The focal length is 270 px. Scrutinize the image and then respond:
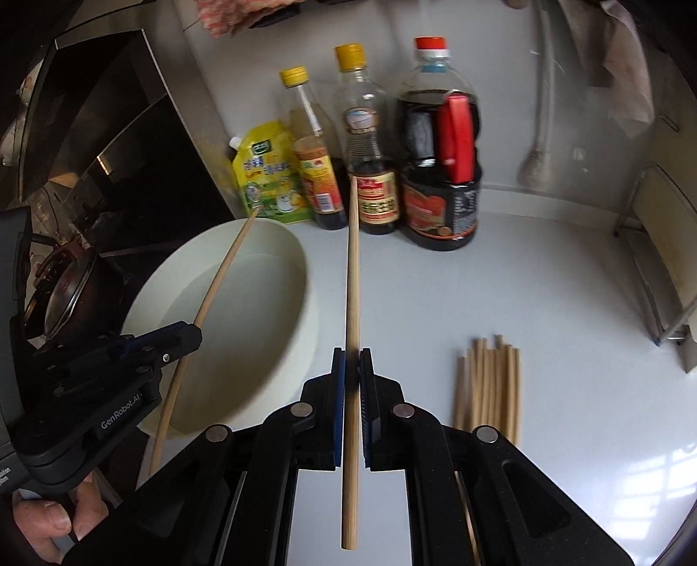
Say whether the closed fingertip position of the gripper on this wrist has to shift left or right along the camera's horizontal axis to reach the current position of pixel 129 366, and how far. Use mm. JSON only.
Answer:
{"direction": "left", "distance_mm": 113}

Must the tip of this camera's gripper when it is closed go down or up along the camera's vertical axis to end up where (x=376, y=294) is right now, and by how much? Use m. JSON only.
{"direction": "up", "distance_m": 0.040}

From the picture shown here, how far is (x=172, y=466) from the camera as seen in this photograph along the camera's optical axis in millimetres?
48

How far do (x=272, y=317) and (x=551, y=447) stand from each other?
1.085ft

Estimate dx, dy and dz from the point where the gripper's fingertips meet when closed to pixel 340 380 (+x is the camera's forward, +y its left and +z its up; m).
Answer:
(-0.035, 0.005, 0.006)

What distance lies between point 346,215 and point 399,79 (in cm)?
21.5

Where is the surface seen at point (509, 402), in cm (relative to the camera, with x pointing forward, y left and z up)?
(20.1, -14.6, -9.8)

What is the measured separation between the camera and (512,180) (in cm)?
32.0

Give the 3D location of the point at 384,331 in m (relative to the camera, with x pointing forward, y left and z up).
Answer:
(0.286, -0.037, -0.038)

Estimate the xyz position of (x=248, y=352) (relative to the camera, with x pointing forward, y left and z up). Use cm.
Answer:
(27.8, 11.2, -6.2)

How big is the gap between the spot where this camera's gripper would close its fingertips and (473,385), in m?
0.159

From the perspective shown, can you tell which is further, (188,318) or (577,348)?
(188,318)

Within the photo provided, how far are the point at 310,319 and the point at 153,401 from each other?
15.8 centimetres

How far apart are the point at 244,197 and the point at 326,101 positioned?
0.762ft

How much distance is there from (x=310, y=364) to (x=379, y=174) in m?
0.234

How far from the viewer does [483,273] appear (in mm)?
302

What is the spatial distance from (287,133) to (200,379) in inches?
14.26

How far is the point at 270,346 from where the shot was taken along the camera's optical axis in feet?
0.910

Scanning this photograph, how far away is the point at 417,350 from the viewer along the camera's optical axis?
26.4 cm

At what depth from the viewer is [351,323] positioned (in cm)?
13.8

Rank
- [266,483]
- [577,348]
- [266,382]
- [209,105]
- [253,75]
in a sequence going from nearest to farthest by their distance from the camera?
1. [266,483]
2. [266,382]
3. [577,348]
4. [253,75]
5. [209,105]

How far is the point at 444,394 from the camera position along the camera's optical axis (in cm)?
23.2

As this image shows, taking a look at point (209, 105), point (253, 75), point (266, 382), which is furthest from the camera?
point (209, 105)

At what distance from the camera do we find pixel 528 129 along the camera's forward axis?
0.248 meters

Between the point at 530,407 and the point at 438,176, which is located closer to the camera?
the point at 530,407

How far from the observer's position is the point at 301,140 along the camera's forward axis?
0.970 feet

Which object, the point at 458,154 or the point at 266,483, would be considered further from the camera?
the point at 458,154
